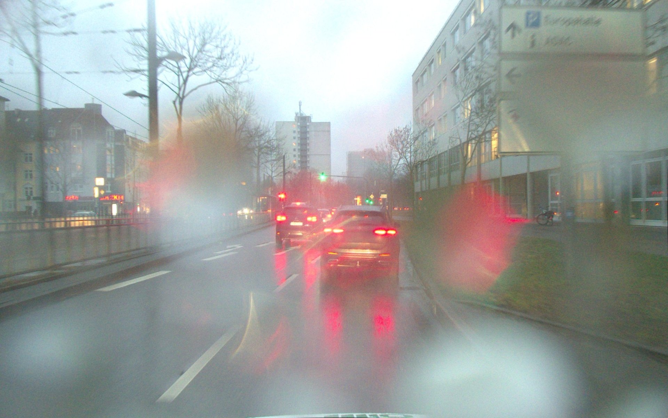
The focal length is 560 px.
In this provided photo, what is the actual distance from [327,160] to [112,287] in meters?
4.98

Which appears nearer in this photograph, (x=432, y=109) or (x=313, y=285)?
(x=432, y=109)

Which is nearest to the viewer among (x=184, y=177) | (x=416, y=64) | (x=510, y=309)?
(x=510, y=309)

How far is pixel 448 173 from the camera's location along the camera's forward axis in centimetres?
1032

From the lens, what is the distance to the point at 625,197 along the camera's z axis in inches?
926

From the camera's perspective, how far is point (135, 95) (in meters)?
17.8

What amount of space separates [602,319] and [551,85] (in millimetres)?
4297

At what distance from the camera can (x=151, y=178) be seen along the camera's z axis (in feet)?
58.5

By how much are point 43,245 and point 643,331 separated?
32.2 feet

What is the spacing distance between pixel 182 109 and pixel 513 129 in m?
16.7

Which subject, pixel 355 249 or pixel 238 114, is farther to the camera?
pixel 238 114

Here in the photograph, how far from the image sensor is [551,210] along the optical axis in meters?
29.7

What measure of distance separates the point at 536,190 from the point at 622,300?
3920cm

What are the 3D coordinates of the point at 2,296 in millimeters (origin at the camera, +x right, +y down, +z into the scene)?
(-5020, 1297, 8375)

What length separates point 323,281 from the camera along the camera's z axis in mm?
12205

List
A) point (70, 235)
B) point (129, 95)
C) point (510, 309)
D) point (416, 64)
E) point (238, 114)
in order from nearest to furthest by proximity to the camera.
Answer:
point (510, 309), point (416, 64), point (70, 235), point (129, 95), point (238, 114)

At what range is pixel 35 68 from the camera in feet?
37.3

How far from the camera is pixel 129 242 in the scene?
48.6 ft

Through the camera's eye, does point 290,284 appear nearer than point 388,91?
No

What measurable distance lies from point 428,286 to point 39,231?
7.14m

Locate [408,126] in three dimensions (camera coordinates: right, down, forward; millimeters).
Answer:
(1288, -1403, 10455)

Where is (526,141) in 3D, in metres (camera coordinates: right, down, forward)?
(3.32, -1.07, 9.96)

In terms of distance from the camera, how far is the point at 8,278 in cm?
923
